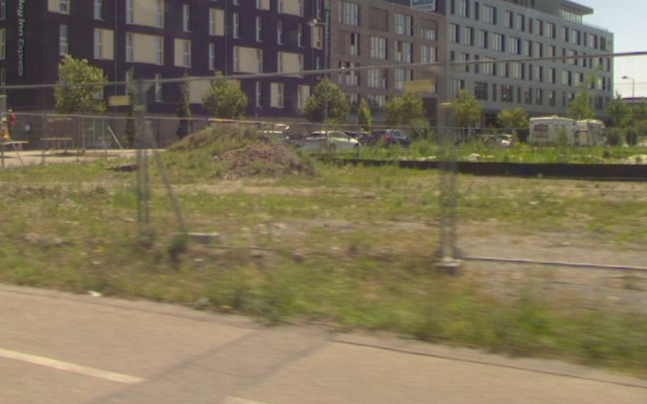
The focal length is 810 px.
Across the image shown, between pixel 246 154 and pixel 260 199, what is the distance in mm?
9410

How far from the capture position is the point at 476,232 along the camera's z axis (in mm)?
11456

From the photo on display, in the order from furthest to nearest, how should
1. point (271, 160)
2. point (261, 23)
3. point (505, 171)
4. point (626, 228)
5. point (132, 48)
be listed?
point (261, 23) → point (132, 48) → point (505, 171) → point (271, 160) → point (626, 228)

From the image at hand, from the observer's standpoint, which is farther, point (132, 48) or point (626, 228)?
point (132, 48)

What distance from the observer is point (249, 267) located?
6.47 metres

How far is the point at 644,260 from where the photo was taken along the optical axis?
363 inches

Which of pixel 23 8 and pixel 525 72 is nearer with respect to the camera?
pixel 525 72

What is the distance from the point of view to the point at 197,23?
2725 inches

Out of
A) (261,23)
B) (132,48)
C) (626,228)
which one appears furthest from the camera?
(261,23)

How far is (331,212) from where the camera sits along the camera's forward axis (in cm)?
1568

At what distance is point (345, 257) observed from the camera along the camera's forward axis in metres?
7.59

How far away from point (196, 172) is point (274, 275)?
59.2 ft

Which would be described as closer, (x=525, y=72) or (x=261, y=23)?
(x=525, y=72)

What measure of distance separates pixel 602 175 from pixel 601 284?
879 inches

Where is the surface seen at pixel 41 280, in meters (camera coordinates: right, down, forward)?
(-2.54, 0.68, 7.08)

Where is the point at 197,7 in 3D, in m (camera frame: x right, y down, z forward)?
(-11.12, -16.40, 69.20)

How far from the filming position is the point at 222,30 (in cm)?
7191

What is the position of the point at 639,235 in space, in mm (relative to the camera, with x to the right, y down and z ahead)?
(4359, 426, 11986)

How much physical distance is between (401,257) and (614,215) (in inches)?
343

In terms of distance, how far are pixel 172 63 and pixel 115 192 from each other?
52.4 metres

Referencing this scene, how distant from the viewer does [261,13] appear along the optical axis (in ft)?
250

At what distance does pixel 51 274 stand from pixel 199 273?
135cm

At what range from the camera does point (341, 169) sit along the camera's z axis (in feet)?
96.5
